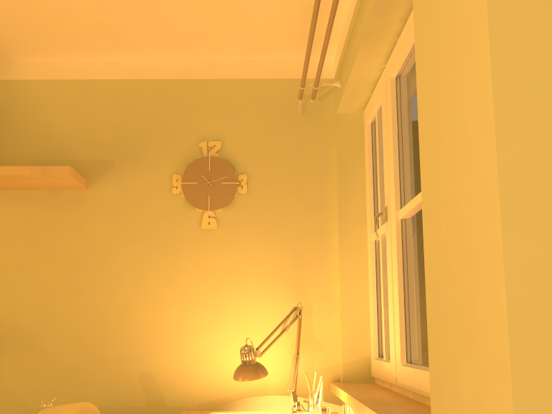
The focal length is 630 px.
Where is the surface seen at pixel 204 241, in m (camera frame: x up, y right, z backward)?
(-0.16, -0.34, -2.99)

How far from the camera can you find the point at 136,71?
10.3 feet

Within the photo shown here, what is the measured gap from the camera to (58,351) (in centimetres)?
287

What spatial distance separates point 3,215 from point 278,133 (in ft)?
4.53

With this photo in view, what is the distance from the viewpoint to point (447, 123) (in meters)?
1.28

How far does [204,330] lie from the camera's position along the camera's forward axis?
2.91m

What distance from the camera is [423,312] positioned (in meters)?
2.04

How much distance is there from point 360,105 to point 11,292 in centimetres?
186

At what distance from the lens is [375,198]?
2873mm

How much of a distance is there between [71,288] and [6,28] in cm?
121

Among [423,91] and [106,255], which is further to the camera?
[106,255]

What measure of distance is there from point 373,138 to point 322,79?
0.45 m

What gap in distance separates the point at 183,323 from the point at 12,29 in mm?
1539

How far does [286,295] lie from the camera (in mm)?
2949

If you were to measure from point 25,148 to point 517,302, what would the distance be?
105 inches

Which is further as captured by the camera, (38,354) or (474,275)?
(38,354)

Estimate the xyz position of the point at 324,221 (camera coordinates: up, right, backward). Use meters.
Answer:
(-0.07, 0.23, -3.02)

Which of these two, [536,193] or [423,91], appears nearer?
[536,193]

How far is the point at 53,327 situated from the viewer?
2.89 m

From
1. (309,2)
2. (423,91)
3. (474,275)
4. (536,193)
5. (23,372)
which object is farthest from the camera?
(23,372)

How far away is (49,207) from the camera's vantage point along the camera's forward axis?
3.00 metres

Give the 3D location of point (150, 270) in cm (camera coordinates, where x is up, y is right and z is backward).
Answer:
(-30, -59, -295)

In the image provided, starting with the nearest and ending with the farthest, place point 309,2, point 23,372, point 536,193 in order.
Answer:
point 536,193
point 309,2
point 23,372
